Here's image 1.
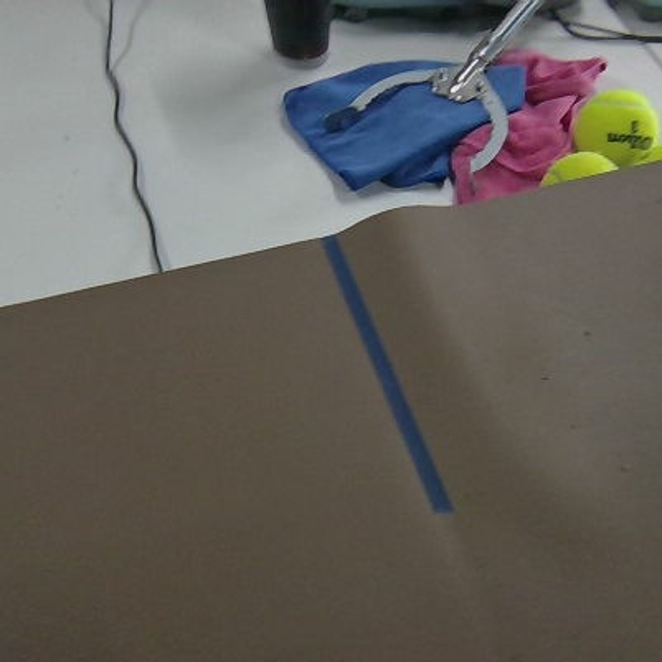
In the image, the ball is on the right.
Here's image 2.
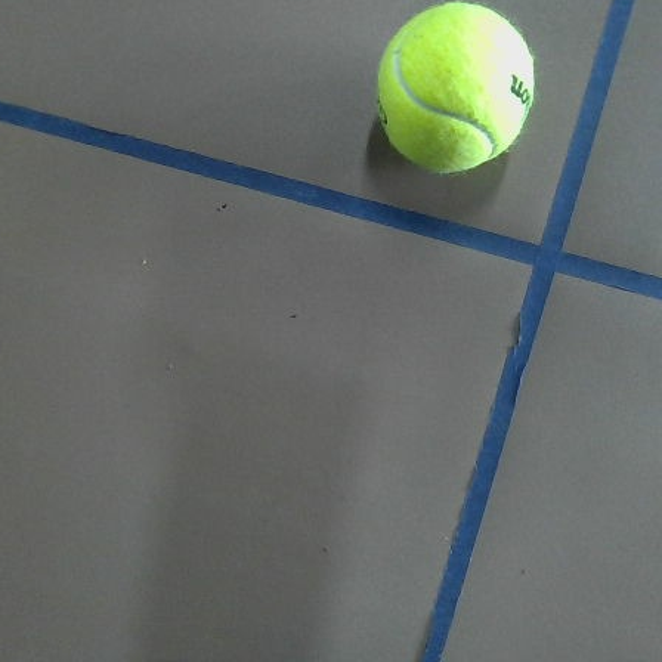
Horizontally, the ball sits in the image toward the right.
